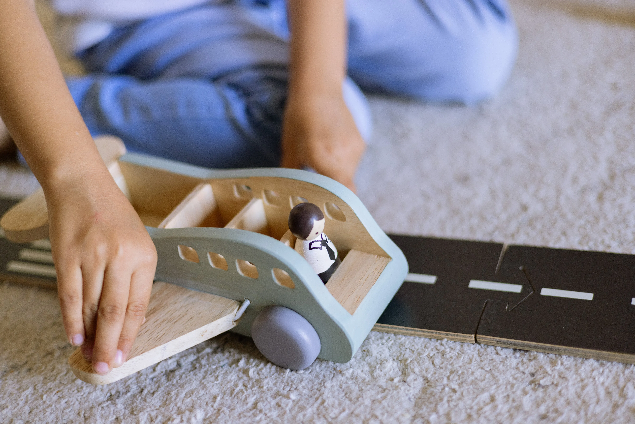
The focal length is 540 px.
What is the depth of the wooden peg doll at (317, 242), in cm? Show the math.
Opposite edges: (297, 204), (326, 283)
True span: about 7.5 cm
Apparent span = sqrt((326 - 297)^2 + (283 - 204)^2) = 84 px
Distance from the camera = focal length * true span / apparent span = 540 * 7.5 / 84 = 48.2 cm
